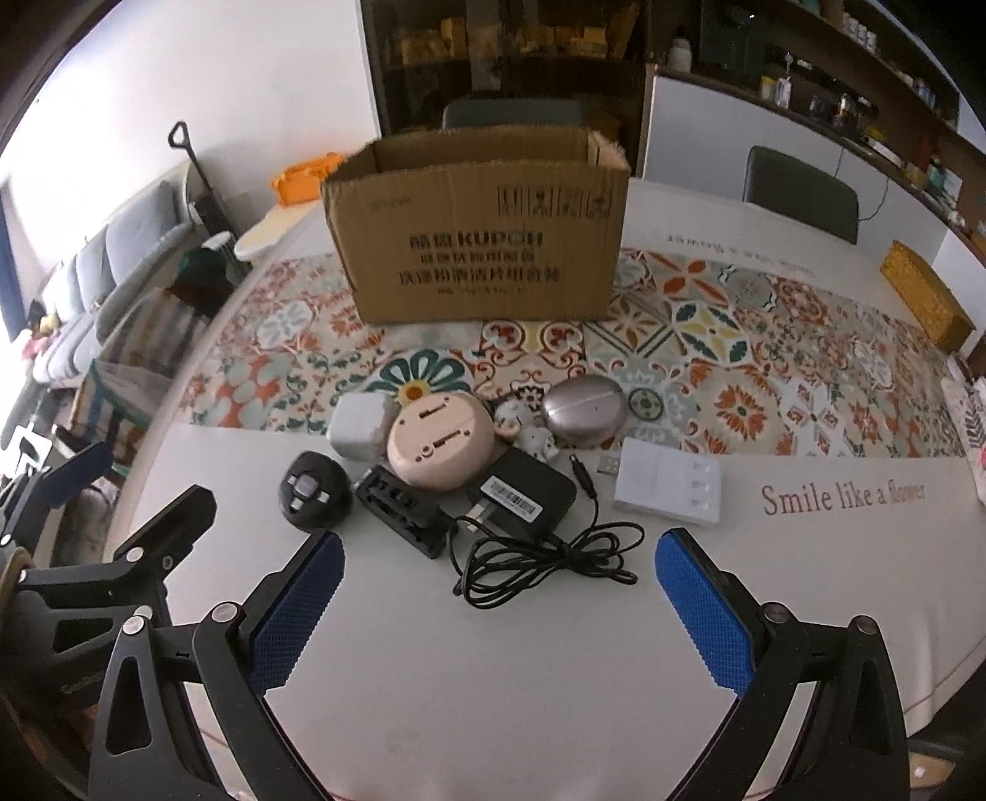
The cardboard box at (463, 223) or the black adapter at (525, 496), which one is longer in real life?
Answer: the cardboard box
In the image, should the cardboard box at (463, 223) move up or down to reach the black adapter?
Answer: down
